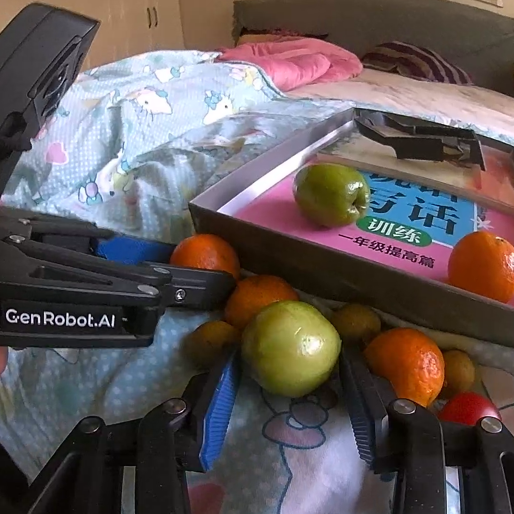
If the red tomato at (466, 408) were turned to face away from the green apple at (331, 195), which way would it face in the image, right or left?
right
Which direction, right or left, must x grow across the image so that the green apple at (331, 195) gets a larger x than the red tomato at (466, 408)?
left
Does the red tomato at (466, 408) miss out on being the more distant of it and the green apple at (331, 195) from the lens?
yes
